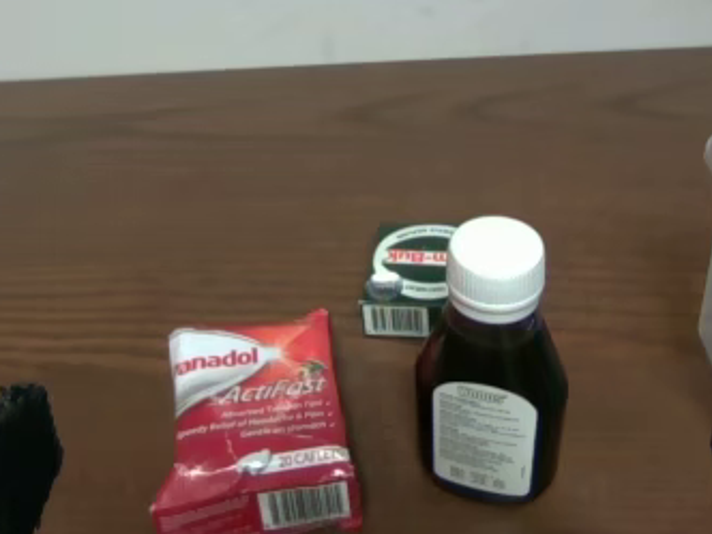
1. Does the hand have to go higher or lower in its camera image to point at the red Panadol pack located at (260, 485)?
In my own camera frame, to point at the red Panadol pack located at (260, 485) I have to go down.
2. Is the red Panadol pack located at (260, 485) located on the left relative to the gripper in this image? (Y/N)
Y.
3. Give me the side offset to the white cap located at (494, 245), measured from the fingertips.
Measured sideways from the fingers, the position of the white cap located at (494, 245) is 0.039 m to the right.
